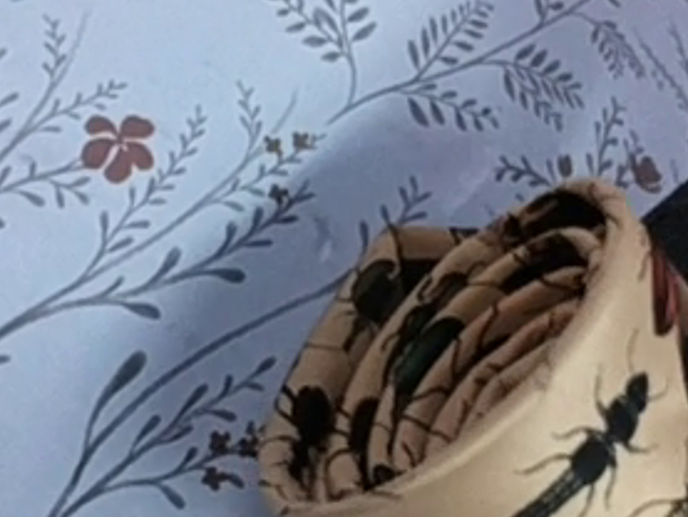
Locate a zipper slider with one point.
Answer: Not found
Where in the image can you see the roll?
Answer: x=527, y=458
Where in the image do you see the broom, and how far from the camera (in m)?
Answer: Not in view
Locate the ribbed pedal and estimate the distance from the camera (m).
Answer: Not in view
